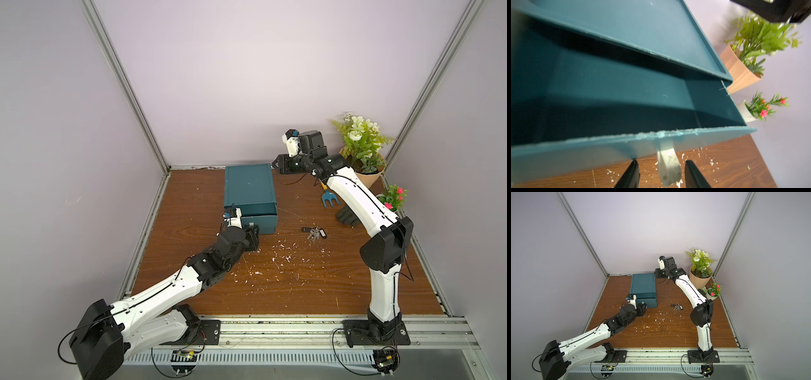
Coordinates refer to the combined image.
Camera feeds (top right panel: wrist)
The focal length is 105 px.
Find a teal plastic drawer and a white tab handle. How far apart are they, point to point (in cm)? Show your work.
Teal plastic drawer: at (608, 100), depth ≈ 12.2 cm
White tab handle: at (667, 167), depth ≈ 8.0 cm
Difference in the image plane ≈ 8.2 cm
Depth difference = 12.2 − 8.0 = 4.2 cm
Distance = √(difference in the image plane² + depth difference²) = √(8.2² + 4.2²) = 9.2 cm
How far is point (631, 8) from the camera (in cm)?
10.7
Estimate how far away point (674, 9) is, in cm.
16.9
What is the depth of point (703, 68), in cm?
11.4
